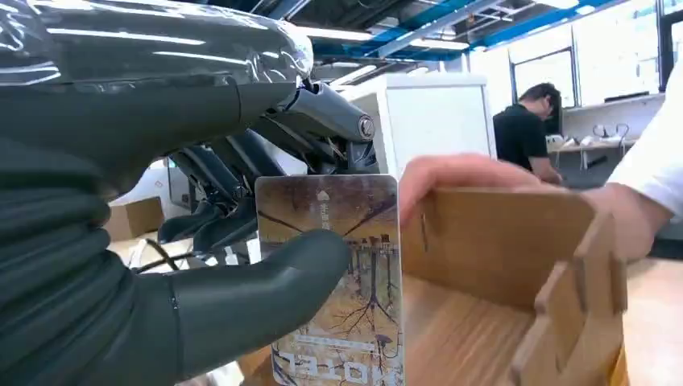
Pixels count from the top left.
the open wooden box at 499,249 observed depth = 181 mm
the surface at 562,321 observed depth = 117 mm
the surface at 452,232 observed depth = 205 mm
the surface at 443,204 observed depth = 204 mm
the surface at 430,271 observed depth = 227 mm
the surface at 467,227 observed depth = 195 mm
